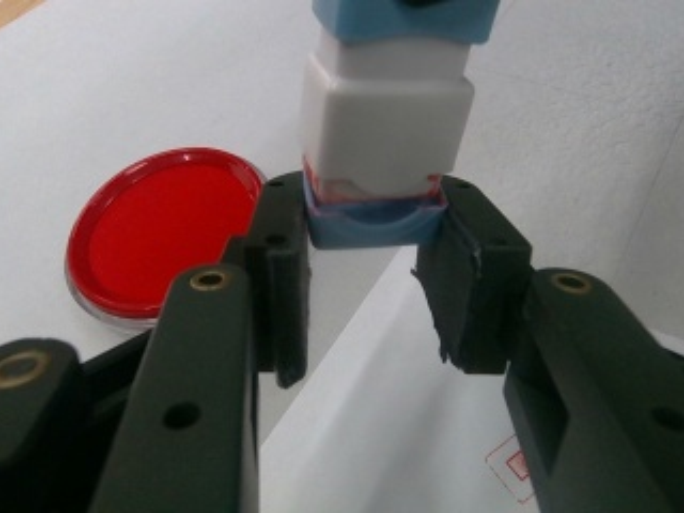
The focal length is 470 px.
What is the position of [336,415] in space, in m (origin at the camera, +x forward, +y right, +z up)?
(0.137, -0.002, -0.047)

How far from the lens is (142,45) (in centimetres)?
27.0

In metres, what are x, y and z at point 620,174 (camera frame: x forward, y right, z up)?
(0.174, 0.104, 0.031)

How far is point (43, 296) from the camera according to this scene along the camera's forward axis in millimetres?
175

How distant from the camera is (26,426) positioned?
0.05 metres

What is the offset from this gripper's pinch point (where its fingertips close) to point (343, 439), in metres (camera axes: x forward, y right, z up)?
(0.025, -0.002, -0.057)

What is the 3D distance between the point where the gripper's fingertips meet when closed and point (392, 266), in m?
0.06

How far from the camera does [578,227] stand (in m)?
0.16

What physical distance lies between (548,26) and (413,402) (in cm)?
20.0

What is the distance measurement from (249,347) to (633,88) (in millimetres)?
210

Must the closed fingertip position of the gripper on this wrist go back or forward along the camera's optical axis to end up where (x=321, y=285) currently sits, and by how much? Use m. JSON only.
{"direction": "forward", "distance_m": 0.055}

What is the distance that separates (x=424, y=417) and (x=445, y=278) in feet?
0.19

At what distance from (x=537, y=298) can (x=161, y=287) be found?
0.12m

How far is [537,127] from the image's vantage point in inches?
7.60

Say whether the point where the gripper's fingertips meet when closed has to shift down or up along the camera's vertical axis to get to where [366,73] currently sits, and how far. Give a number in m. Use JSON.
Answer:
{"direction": "up", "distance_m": 0.024}

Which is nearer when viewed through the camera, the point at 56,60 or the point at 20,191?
the point at 20,191

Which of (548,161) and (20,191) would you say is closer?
(548,161)

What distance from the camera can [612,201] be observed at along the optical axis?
16.8 centimetres

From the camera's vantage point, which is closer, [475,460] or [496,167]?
[475,460]

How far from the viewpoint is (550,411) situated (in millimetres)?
75

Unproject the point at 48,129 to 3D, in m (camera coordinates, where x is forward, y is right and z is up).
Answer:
(0.236, -0.152, 0.066)

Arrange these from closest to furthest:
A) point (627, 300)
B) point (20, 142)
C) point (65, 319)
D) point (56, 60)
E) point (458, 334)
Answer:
point (458, 334), point (627, 300), point (65, 319), point (20, 142), point (56, 60)

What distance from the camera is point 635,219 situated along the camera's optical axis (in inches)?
6.39

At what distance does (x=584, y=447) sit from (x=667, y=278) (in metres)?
0.12

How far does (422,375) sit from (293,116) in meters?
0.13

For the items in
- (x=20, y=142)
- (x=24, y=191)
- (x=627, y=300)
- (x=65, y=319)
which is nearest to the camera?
(x=627, y=300)

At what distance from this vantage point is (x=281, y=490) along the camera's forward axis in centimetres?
12.7
